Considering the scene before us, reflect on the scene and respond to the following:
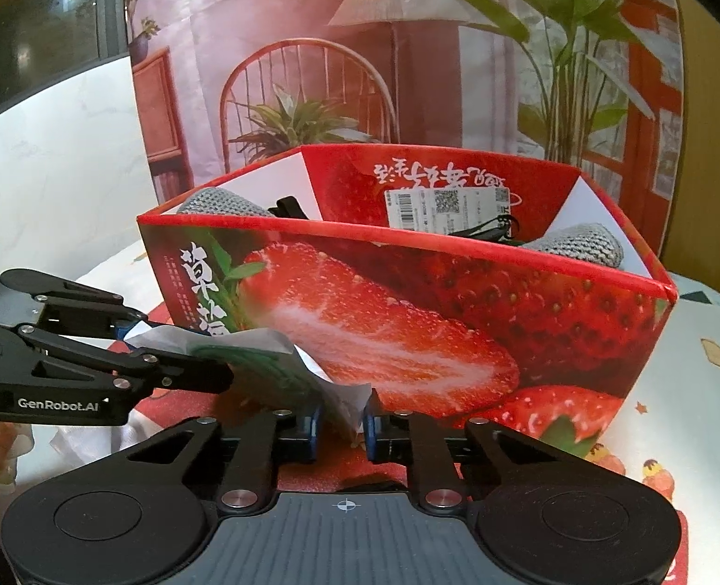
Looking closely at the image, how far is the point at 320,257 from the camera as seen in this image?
153mm

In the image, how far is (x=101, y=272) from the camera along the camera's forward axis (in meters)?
0.440

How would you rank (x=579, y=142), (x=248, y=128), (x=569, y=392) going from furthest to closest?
(x=248, y=128), (x=579, y=142), (x=569, y=392)

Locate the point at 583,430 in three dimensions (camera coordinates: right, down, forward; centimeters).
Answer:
(11.6, 6.8, 14.1)

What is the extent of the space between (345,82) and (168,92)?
0.491m

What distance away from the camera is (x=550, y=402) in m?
0.141

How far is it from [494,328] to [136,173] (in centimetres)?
121.5

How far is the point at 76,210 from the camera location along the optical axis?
2.790 feet

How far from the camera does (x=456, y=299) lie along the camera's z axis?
0.444 ft

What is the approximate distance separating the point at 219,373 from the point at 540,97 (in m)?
0.565

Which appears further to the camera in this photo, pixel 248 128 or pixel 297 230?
pixel 248 128

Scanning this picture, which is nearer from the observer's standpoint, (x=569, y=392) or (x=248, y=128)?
(x=569, y=392)

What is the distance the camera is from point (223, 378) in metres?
0.171

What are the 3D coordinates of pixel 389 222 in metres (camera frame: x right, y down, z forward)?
(0.033, -0.077, 0.373)

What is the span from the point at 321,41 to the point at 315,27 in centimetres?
3.3

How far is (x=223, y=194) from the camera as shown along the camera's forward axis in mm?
220

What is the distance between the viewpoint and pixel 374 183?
1.175ft

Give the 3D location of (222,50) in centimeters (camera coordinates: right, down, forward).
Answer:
(-28.6, -52.9, 57.2)

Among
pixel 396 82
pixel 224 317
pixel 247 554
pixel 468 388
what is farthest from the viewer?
pixel 396 82

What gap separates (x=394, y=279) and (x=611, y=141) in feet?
1.723

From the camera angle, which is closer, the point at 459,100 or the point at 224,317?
the point at 224,317

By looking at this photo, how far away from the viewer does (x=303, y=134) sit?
0.628m

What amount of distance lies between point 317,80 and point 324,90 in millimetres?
25
